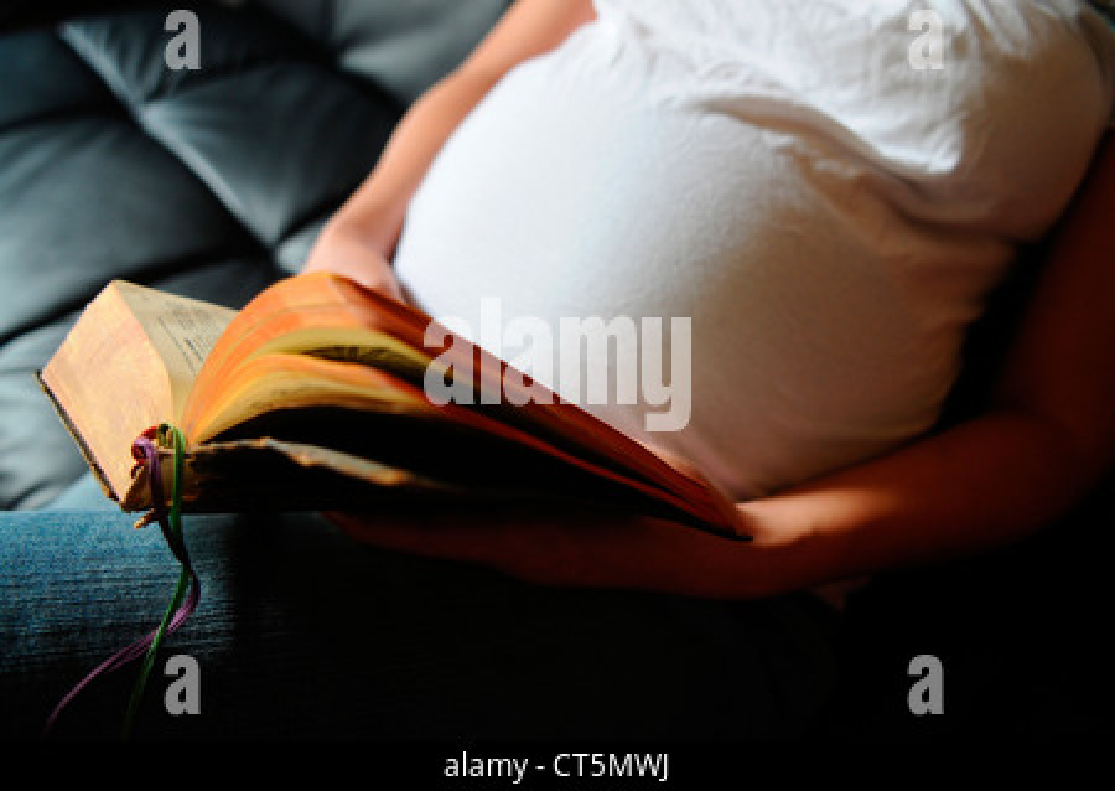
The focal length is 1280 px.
Q1. What's the depth to the open book at pixel <338, 407>? A rough figure will do.
A1. Estimated at 42 centimetres.

Q2. Between the ribbon tassel at pixel <184, 581> and the open book at pixel <338, 407>, how far is it? A rough figure will do.
A2. roughly 11 centimetres

